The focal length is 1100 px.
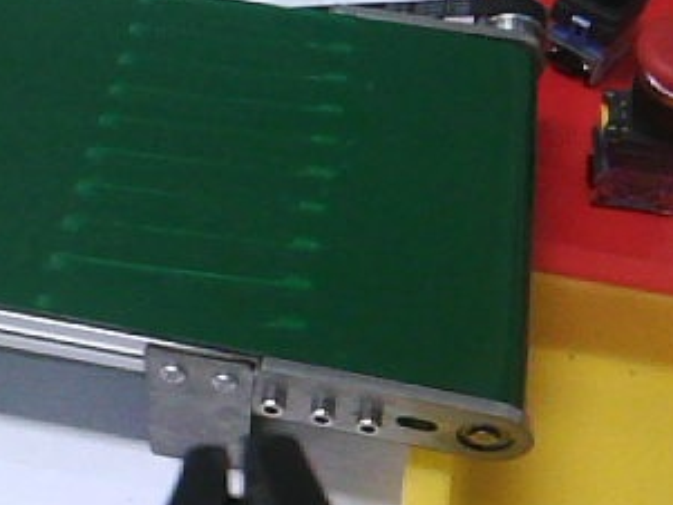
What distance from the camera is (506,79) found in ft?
1.294

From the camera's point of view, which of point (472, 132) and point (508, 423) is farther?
point (472, 132)

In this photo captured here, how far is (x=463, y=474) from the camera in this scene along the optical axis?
365 millimetres

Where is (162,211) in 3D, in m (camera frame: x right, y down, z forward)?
(-0.055, -0.013, 0.346)

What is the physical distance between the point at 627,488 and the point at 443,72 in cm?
15.5

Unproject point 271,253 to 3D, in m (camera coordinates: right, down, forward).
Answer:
(-0.020, 0.000, 0.341)

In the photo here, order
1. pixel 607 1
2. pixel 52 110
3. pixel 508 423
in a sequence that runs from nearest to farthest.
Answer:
pixel 508 423, pixel 52 110, pixel 607 1

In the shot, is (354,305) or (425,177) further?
(425,177)

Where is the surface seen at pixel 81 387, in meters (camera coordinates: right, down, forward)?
(-0.091, 0.048, 0.387)

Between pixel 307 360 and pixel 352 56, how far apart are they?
12.5 centimetres

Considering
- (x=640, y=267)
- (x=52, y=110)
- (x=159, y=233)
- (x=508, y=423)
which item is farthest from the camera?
(x=640, y=267)

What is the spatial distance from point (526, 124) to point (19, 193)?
0.173 meters

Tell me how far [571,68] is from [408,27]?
0.118 meters

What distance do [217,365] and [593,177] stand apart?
19.7cm

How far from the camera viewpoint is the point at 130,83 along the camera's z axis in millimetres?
376

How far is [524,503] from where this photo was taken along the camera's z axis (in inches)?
14.88

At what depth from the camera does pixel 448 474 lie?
34.9cm

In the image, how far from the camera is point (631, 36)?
1.602 ft

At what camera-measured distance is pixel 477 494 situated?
377 mm

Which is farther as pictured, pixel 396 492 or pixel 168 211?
pixel 396 492

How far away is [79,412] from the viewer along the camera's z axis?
381 mm

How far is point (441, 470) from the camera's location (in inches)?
13.75

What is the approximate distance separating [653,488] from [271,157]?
0.559 feet
